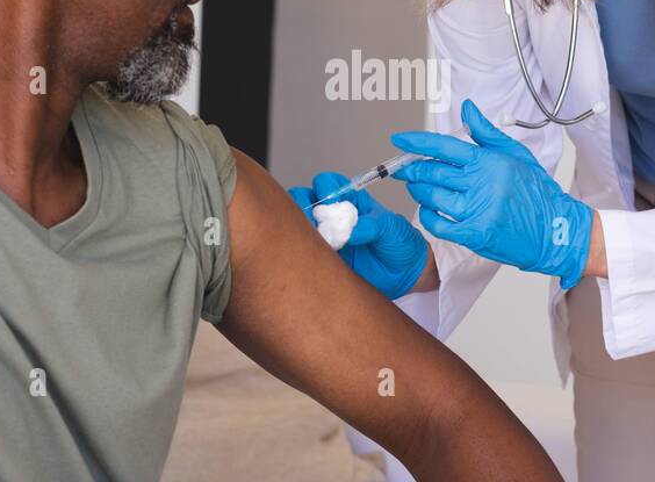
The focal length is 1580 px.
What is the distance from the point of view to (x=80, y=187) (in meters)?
1.20

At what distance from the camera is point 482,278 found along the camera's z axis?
5.68ft

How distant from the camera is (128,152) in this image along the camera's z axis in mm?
1247

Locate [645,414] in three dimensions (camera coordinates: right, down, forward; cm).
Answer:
(32, 18, 161)

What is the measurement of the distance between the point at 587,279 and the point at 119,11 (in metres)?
0.67

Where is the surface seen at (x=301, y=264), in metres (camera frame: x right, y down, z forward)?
(-0.02, 0.02, 1.31)

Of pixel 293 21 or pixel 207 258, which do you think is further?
pixel 293 21

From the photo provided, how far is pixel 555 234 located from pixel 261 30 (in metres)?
2.58

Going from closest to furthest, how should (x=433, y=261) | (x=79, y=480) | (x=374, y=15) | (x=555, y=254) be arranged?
(x=79, y=480)
(x=555, y=254)
(x=433, y=261)
(x=374, y=15)

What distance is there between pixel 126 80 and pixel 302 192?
44cm

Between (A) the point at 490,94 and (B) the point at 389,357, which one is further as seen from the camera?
(A) the point at 490,94

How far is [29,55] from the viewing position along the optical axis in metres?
1.14

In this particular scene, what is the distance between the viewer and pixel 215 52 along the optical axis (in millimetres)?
3798

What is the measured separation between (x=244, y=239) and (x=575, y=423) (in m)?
0.63

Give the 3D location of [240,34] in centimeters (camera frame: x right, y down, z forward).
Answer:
(-21, -51, 387)

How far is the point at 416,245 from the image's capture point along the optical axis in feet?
5.51

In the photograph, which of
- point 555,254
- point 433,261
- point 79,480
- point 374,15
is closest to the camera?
point 79,480

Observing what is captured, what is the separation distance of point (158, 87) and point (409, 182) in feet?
1.12

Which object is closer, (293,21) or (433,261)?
(433,261)

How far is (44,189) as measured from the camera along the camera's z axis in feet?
3.86

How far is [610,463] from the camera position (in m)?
1.63

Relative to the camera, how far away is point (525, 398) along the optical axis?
206 centimetres

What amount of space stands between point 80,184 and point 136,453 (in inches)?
8.2
